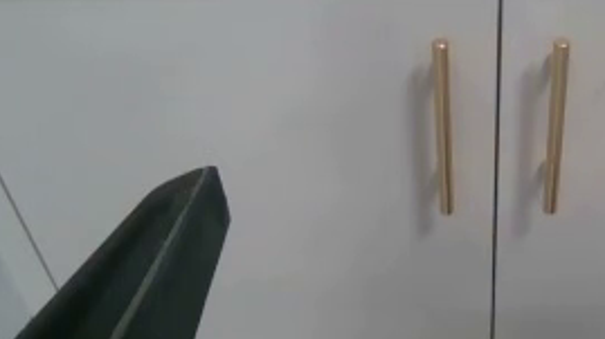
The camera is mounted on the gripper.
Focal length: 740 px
distance from camera to the surface at (516, 48)?
50.3 cm.
distance from camera to the surface at (145, 169)?
62.2 cm.
distance from camera to the surface at (547, 178)?
54.6 cm.
distance from camera to the surface at (567, 324)?
67.1 cm.
distance from camera to the surface at (376, 41)?
51.8 cm.
